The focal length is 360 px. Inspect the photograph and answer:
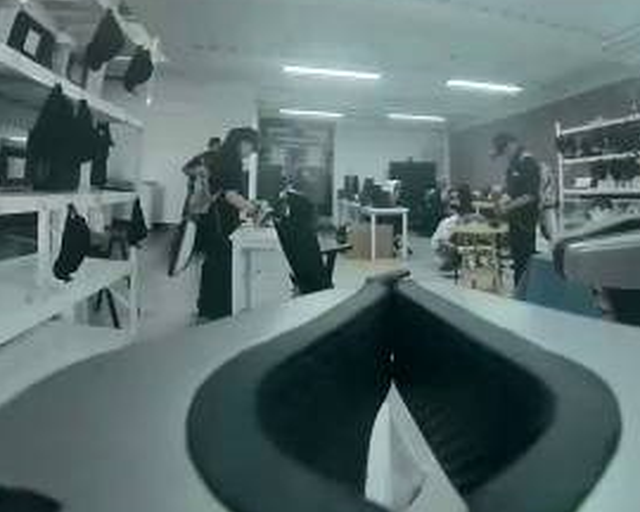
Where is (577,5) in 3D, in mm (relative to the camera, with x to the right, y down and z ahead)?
(2385, -2135, 2190)

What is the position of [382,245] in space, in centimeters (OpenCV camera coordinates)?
(91.0, -13.5, 533.4)

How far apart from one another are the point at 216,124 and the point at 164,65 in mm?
1178

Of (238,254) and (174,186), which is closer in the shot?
(238,254)

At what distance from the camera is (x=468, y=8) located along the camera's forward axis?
8.359 ft

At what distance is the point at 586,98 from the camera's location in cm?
359.1

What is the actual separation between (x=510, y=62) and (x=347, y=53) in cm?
222.9

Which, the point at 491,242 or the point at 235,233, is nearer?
the point at 235,233

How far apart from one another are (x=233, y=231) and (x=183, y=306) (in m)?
0.97

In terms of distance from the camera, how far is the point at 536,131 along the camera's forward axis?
4.35 m

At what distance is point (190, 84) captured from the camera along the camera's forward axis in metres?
4.60

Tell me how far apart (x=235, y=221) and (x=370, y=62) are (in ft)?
9.72

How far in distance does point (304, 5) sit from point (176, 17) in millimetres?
1421

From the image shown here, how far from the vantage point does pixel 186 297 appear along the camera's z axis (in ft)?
11.14

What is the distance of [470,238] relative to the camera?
3546 millimetres

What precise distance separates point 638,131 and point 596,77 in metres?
1.06

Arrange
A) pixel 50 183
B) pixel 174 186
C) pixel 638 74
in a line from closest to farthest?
pixel 50 183 → pixel 638 74 → pixel 174 186

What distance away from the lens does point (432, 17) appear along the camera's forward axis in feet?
8.57

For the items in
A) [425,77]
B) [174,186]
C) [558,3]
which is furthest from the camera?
[174,186]

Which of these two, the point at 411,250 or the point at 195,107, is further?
the point at 411,250

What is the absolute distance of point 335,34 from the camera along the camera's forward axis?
3.33 meters

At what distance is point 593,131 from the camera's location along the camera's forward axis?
349.1 centimetres

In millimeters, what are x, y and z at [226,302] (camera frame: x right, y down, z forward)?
(-693, 358, 2829)
